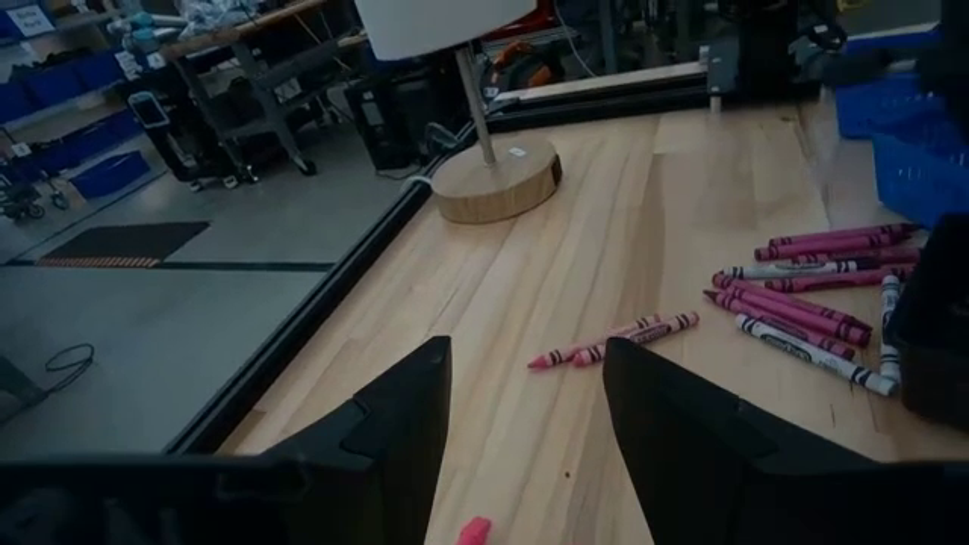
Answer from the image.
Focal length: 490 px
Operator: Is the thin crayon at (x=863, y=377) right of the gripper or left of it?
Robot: right
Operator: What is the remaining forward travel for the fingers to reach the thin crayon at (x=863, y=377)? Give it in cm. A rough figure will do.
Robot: 12 centimeters
